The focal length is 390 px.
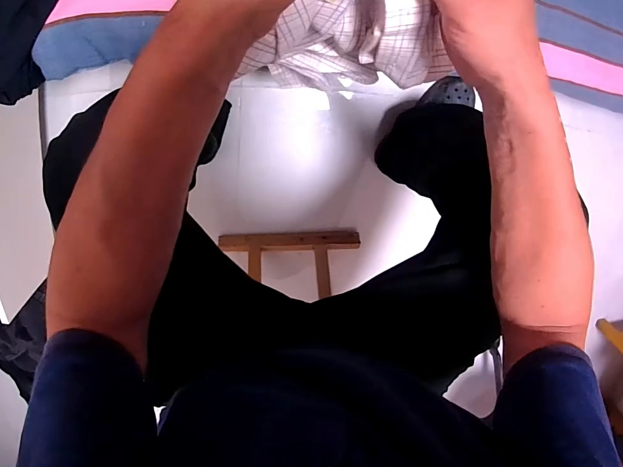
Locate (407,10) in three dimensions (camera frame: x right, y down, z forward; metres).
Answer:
(0.059, -0.139, 0.211)

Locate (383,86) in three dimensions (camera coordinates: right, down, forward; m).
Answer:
(0.143, -0.295, 0.738)

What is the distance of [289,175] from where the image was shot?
2.683ft

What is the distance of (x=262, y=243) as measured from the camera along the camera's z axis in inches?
32.90

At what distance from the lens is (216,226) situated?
2.770 ft

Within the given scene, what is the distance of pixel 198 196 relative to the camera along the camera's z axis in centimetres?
81.8

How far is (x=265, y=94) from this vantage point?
2.416ft

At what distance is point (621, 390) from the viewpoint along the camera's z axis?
48.85 inches

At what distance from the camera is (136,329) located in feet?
0.849

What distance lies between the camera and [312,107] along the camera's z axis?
759mm

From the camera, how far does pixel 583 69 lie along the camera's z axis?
0.415 meters

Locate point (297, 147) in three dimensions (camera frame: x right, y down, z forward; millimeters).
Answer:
(-30, -177, 793)
